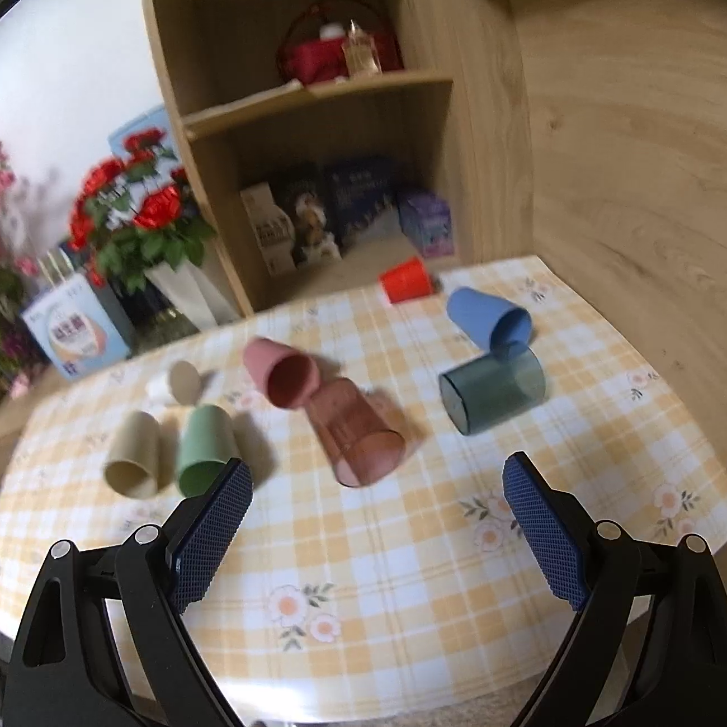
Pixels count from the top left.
Which side of the green cup @ column 207, row 445 is the midpoint between the blue cup @ column 490, row 321 and the green cup @ column 207, row 445, right or left?
A. left
B. right
B. right

In the camera's view, should the gripper head left or right to get from the blue cup @ column 490, row 321 to the pink cup @ column 285, row 374?
A. right
B. left
B. left

The red cup @ column 409, row 281 is not as close as the pink cup @ column 285, row 374 to which side edge of the photo, left or right?
A. right
B. left
B. left

On a slide of this picture viewed from its reverse side, which way from the red cup @ column 409, row 281 is the green cup @ column 207, row 445, left or right?
A. left
B. right
B. right

